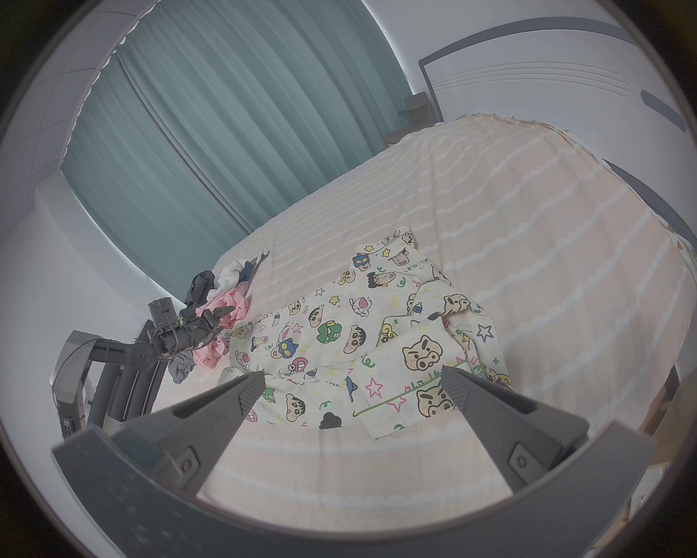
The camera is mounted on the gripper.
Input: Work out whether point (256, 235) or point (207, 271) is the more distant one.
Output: point (256, 235)
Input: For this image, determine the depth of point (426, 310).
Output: ~26.1 centimeters
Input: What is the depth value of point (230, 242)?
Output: ~161.7 centimeters
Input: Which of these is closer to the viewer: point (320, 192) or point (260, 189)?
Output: point (320, 192)
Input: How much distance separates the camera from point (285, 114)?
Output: ~103.2 centimeters
